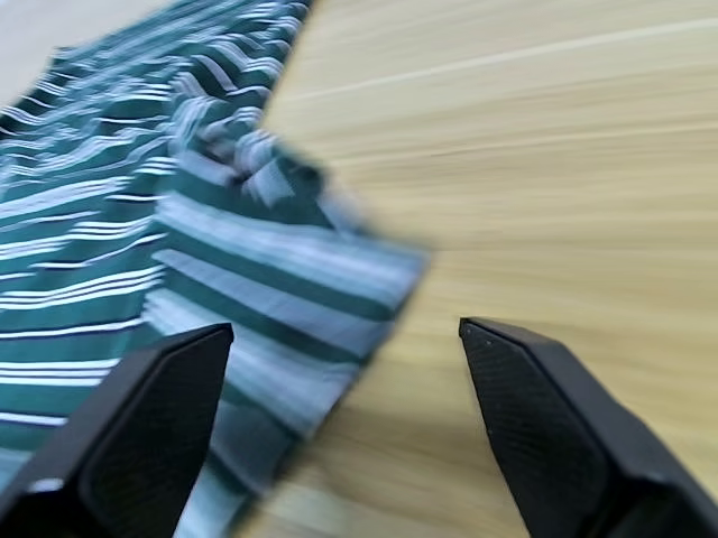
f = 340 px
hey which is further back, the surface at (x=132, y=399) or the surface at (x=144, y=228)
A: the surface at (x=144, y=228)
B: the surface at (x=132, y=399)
A
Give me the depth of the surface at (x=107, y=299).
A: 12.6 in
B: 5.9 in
B
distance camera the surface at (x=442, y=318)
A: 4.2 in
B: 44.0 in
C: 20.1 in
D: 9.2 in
A
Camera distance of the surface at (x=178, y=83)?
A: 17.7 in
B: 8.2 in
B
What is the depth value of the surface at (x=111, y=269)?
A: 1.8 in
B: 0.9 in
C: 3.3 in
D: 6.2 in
D
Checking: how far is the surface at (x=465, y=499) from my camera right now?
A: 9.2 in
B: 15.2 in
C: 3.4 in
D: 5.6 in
C
